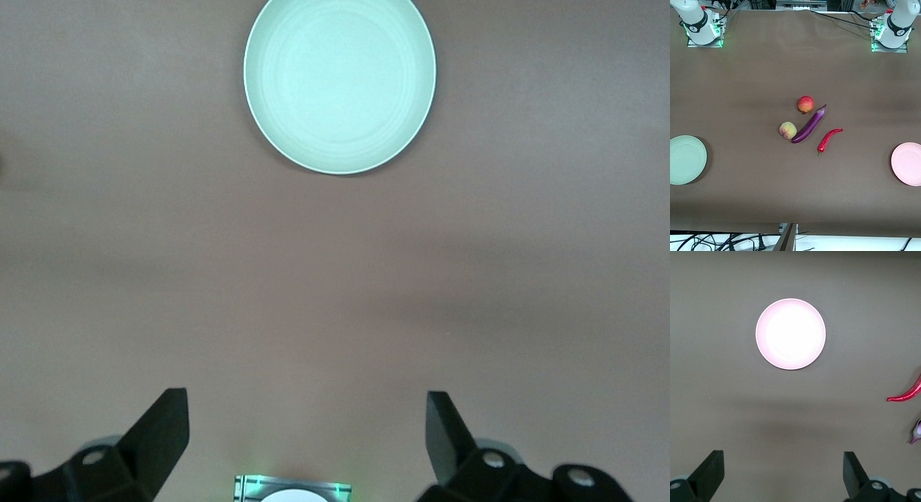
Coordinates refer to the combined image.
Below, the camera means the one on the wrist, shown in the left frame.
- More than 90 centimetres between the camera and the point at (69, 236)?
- No.
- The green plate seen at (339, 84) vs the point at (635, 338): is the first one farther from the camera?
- No.
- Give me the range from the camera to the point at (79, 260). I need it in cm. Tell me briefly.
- The point at (79, 260) sits 55.8 centimetres from the camera.
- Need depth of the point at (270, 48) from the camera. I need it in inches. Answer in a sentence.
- From the viewpoint of this photo, the point at (270, 48) is 18.7 inches away.
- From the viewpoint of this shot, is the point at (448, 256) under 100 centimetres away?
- Yes.
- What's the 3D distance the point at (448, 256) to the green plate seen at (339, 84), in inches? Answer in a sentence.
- The real-world distance between the point at (448, 256) and the green plate seen at (339, 84) is approximately 10.5 inches.
